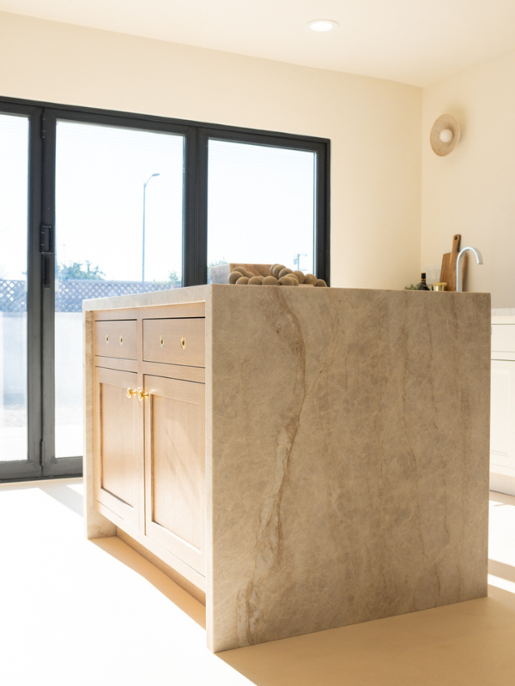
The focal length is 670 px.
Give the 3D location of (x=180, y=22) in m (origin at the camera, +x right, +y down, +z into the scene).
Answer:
(-0.40, -1.65, 3.47)

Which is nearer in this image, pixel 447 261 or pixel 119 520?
pixel 119 520

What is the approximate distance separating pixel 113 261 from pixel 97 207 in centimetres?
30

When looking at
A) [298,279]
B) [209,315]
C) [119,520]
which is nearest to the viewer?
[209,315]

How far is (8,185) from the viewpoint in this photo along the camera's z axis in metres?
3.43

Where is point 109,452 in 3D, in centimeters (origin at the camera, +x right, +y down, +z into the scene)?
(-51, 38, 231)

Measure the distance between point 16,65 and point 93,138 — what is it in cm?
50

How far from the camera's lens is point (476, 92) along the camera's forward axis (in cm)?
400

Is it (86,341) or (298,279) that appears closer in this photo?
(298,279)

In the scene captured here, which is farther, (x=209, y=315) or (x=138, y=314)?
(x=138, y=314)

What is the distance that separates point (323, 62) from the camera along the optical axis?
4023 mm

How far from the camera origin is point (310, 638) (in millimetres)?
1591

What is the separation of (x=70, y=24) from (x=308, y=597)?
3127 mm

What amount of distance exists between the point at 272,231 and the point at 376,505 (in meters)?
2.60

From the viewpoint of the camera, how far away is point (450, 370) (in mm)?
1803

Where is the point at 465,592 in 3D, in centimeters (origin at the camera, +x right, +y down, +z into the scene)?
(57, 68, 184)

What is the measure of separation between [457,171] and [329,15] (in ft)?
4.23

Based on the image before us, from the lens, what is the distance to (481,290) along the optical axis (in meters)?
3.95

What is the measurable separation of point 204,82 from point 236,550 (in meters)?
3.02

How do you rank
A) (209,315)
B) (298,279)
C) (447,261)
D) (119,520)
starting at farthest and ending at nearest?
(447,261), (119,520), (298,279), (209,315)

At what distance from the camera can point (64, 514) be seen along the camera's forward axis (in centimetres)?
277

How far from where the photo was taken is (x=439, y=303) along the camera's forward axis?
178 cm

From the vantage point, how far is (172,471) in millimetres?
1796
